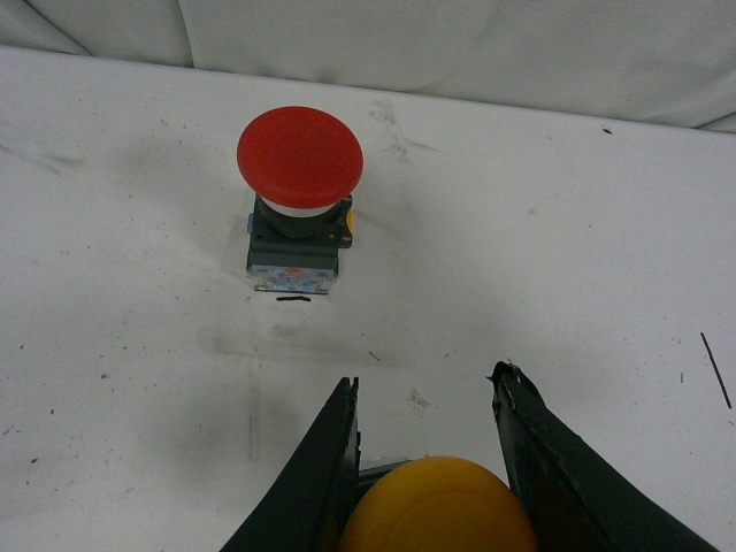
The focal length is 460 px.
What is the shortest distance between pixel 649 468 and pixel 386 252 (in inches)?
5.81

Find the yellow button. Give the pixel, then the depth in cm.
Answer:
[437,506], 7.2 cm

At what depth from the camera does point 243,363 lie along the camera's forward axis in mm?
181

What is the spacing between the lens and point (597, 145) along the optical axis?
10.91 inches

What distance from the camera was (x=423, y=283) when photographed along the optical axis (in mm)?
213

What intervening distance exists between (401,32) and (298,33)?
0.164 ft

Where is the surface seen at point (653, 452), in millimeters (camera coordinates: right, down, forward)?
(124, 75, 198)

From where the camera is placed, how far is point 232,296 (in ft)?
0.63

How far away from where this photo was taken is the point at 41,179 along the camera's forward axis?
20.0 cm

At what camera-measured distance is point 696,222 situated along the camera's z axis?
0.27 meters

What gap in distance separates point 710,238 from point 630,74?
0.10 m

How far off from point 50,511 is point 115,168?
0.463 ft

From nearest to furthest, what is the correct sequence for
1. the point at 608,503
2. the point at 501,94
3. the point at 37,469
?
the point at 608,503 < the point at 37,469 < the point at 501,94

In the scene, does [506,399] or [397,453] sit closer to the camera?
[506,399]

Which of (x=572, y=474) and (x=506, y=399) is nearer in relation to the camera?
(x=572, y=474)

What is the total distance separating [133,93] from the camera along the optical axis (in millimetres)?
229

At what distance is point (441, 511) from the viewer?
7.1cm

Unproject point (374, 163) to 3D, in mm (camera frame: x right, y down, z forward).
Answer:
(3, -61, 238)
